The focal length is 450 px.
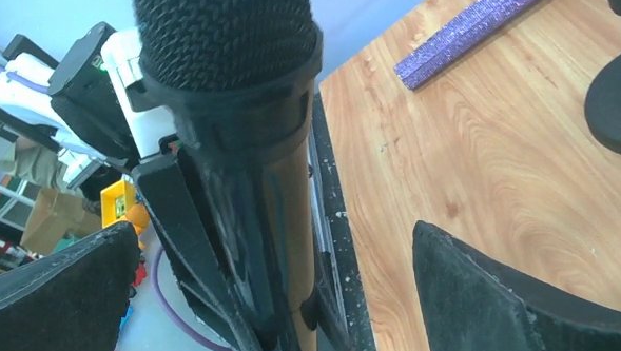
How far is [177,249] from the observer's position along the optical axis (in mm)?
210

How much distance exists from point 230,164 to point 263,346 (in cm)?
12.0

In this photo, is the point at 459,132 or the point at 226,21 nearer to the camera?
the point at 226,21

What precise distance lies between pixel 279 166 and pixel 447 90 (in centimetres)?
44.3

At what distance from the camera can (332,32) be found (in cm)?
71.3

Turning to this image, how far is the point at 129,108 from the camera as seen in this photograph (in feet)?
0.698

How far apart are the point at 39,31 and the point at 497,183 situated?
65.7 cm

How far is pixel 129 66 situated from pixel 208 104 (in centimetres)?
10.8

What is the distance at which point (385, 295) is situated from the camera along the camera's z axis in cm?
44.6

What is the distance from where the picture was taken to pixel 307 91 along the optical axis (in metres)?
0.119

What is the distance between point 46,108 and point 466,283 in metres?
0.440

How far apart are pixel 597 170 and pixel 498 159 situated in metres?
0.085

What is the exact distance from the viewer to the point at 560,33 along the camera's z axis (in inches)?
18.38

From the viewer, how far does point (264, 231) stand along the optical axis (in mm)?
154

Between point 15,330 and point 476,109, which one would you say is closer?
point 15,330

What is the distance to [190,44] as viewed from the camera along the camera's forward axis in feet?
0.322

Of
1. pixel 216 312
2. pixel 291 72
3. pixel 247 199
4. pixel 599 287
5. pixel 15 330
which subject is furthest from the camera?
pixel 599 287

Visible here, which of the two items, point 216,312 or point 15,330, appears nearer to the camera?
point 15,330

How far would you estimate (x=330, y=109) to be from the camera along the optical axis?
0.677 meters

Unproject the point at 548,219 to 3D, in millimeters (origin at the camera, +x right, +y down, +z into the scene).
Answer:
(195, 36, 378)

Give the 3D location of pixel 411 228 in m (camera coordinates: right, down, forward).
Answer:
(0.103, 0.054, 0.467)

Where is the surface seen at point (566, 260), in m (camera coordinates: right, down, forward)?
(0.196, 0.065, 0.353)

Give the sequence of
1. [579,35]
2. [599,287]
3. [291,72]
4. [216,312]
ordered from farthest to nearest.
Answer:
[579,35]
[599,287]
[216,312]
[291,72]
